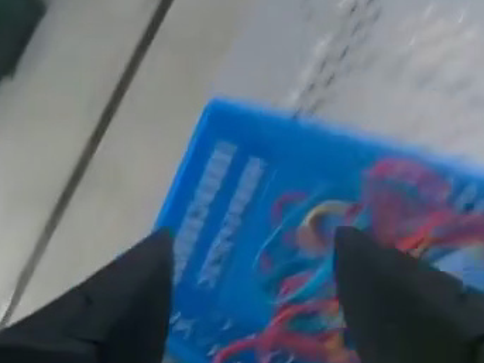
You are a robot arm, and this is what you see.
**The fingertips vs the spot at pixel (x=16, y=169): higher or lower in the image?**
lower

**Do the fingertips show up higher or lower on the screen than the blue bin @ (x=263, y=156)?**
lower

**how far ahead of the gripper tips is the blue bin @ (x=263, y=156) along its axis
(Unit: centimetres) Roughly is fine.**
14

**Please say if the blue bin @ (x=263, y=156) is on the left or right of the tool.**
right

